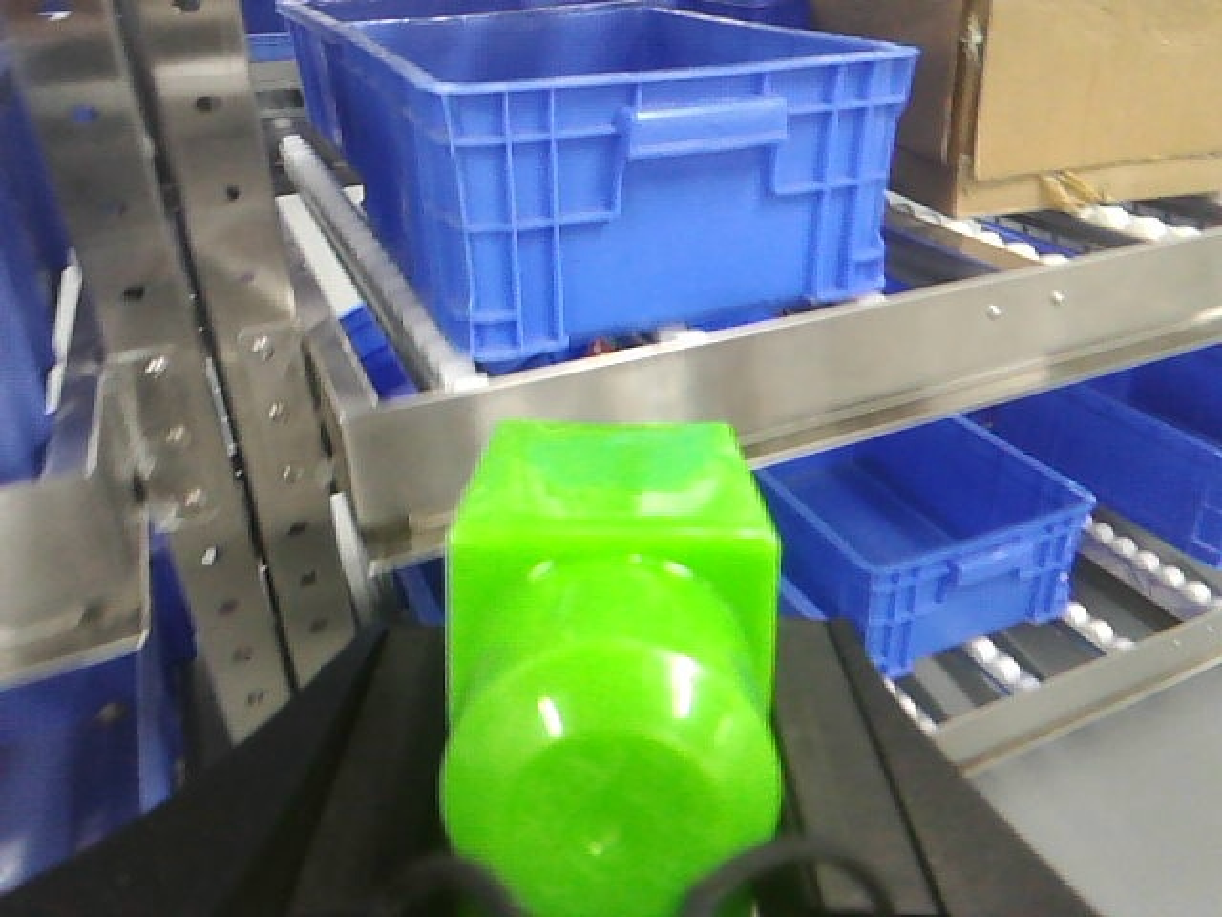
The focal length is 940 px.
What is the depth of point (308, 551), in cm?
64.5
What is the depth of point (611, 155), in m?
0.565
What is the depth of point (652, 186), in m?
0.581
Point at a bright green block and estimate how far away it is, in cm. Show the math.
Pixel: (611, 554)
Edge pixels: (447, 668), (776, 668)
Apparent span = 776 − 447 = 329 px
Real span ≈ 3.4 cm
Distance = focal length × real span / apparent span = 940 × 3.4 / 329 = 9.7 cm
